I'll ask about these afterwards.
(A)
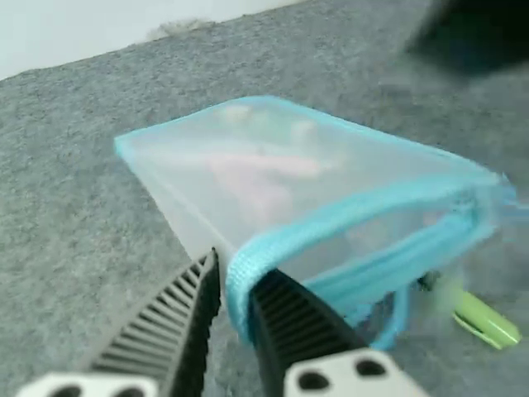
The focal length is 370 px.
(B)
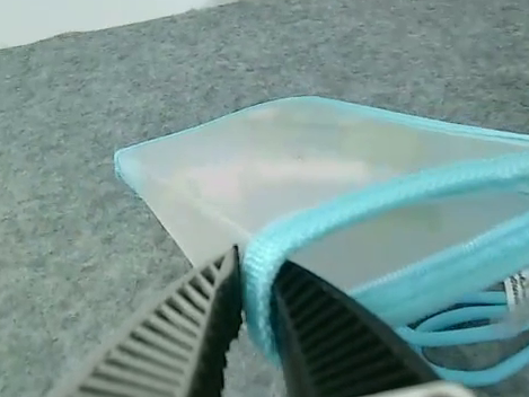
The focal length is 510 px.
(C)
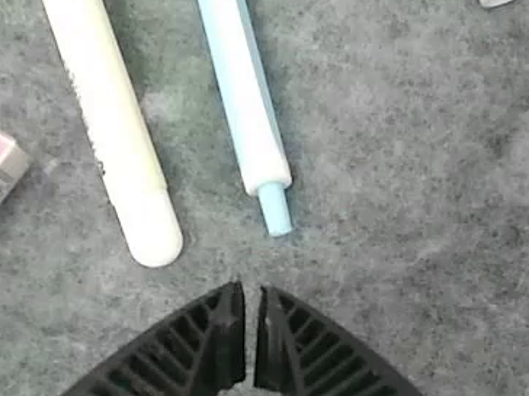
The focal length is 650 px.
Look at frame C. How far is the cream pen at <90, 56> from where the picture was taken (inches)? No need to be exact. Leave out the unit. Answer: 6
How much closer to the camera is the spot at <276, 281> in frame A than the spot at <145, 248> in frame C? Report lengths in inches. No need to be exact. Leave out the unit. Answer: 1
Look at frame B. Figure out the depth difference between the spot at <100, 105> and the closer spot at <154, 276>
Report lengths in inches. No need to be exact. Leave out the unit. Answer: 3
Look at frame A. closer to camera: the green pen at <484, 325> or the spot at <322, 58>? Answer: green pen at <484, 325>
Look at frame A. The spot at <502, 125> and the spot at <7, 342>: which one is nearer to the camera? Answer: spot at <7, 342>
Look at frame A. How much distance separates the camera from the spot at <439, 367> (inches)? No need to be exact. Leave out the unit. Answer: 7
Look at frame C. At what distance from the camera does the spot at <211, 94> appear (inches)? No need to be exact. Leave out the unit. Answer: 6
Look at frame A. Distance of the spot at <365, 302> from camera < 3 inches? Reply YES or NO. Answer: NO.
